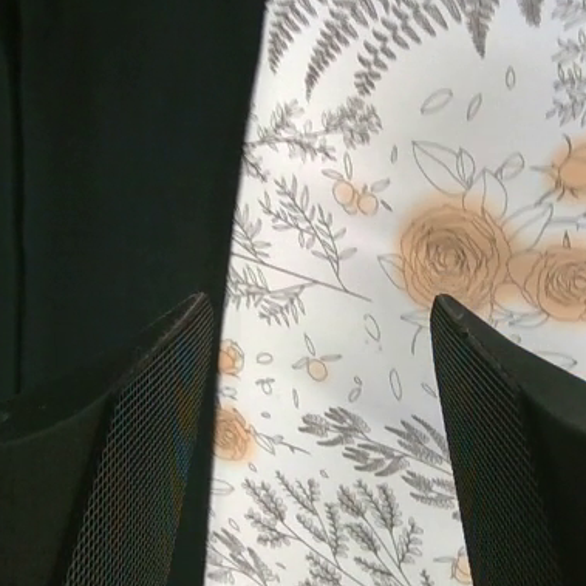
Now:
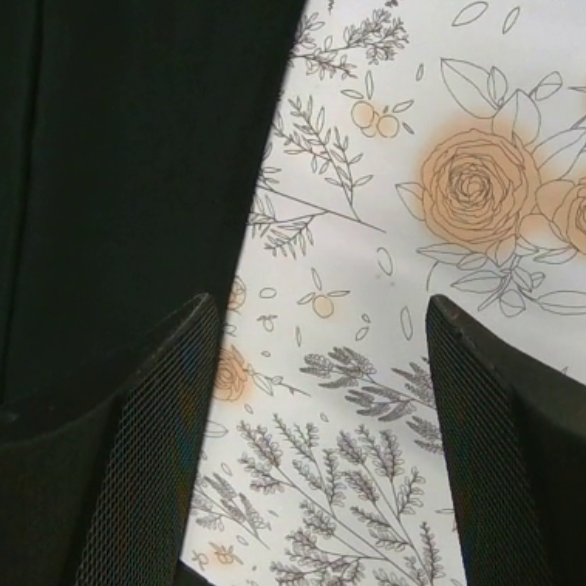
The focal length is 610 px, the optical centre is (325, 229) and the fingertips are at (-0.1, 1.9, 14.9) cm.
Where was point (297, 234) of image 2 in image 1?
[289, 303]
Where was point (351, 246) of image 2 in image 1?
[340, 314]
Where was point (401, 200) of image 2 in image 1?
[383, 271]
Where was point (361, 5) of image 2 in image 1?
[336, 93]
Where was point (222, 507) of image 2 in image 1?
[232, 561]
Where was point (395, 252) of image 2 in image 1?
[380, 319]
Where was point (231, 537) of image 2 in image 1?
out of view
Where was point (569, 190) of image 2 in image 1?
[537, 261]
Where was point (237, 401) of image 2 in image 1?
[241, 460]
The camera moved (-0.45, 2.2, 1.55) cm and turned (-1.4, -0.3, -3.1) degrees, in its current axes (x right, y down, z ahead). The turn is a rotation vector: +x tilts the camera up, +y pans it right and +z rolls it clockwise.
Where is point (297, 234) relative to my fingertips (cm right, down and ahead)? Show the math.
Match in image 1: (289, 303)
Lens distortion: small
Without the rotation = (289, 303) rotated by (1.4, 0.3, 3.1) degrees = (289, 286)
Parallax in y = 286 − 234 = 52 px
Pixels from centre = 286 − 229 = 57 px
Depth = (focal length × move down − pixels from centre × move ahead) / parallax = (610 × 2.2 − 57 × 1.55) / 52 = (1342 − 88.35) / 52 = 1253.65 / 52 = 24.1 cm
Right of the camera = (x − centre x) × depth / focal length = (297 − 325) × 24.1 / 610 = -1.1 cm
Down from the camera = (y − centre y) × depth / focal length = (234 − 229) × 24.1 / 610 = 0.2 cm
Offset = (right, down, depth) − fingertips = (-1.1, 0.2, 24.1) − (-0.1, 1.9, 14.9) = (-1.0, -1.7, 9.2) cm
Between the fingers? no
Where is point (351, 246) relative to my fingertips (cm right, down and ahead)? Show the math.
Match in image 1: (340, 314)
Lens distortion: small
Without the rotation = (340, 314) rotated by (1.4, 0.3, 3.1) degrees = (339, 300)
Parallax in y = 300 − 246 = 54 px
Pixels from centre = 300 − 229 = 71 px
Depth = (focal length × move down − pixels from centre × move ahead) / parallax = (610 × 2.2 − 71 × 1.55) / 54 = (1342 − 110.05) / 54 = 1231.95 / 54 = 22.8 cm
Right of the camera = (x − centre x) × depth / focal length = (351 − 325) × 22.8 / 610 = 1.0 cm
Down from the camera = (y − centre y) × depth / focal length = (246 − 229) × 22.8 / 610 = 0.6 cm
Offset = (right, down, depth) − fingertips = (1.0, 0.6, 22.8) − (-0.1, 1.9, 14.9) = (1.1, -1.3, 7.9) cm
Between the fingers? no
